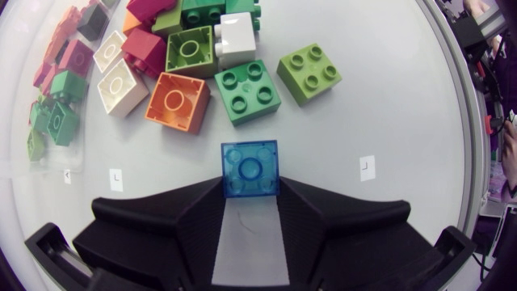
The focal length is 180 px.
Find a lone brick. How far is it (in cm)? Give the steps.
Pixel: (250, 168)
Edge pixels: (222, 170), (278, 167)
Size in the image = sqrt((278 - 222)**2 + (170 - 167)**2) = 56 px
Physical size ~ 3.1 cm
Distance from the camera = focal length * physical size / size in the image = 180 * 3.1 / 56 = 10.0 cm
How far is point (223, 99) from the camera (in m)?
0.10
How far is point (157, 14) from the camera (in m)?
0.10
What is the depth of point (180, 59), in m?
0.12
